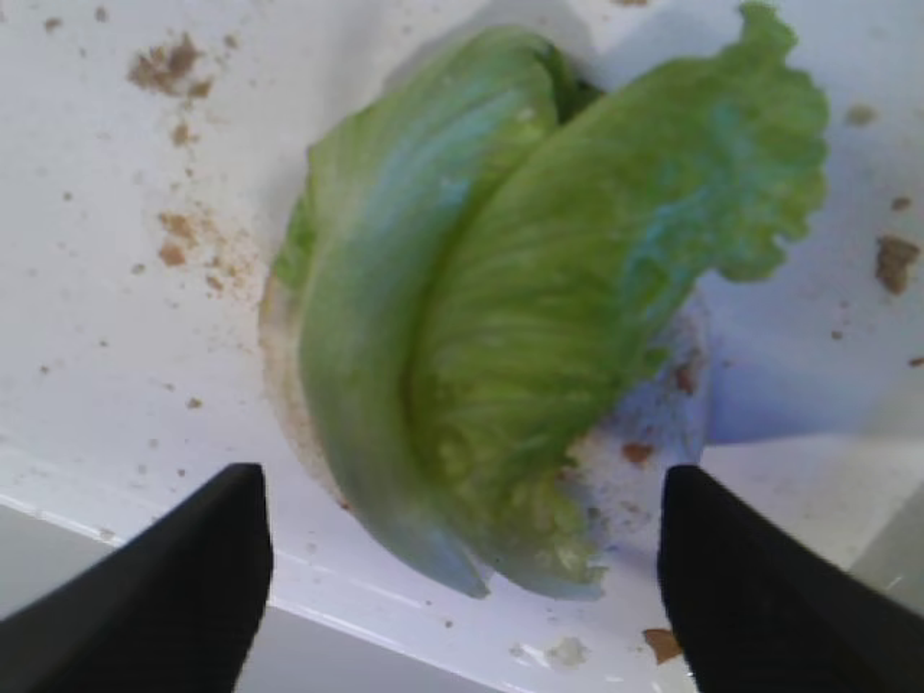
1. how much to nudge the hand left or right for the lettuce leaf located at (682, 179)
Right: 2.9 centimeters.
